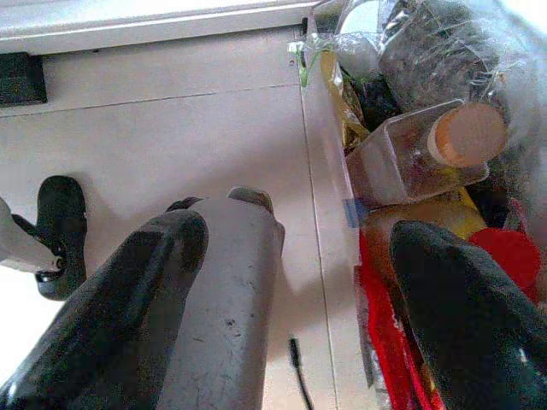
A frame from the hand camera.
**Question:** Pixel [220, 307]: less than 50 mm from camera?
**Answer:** No.

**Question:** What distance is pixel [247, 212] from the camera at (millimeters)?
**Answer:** It's about 180 mm away.

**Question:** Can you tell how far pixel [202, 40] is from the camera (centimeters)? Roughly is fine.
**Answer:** Roughly 56 cm from the viewpoint.

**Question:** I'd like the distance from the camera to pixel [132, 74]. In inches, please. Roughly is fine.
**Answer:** It's 22 in away.

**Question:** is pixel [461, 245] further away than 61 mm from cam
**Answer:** Yes.

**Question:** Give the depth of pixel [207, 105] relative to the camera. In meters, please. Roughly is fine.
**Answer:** Depth: 0.56 m.

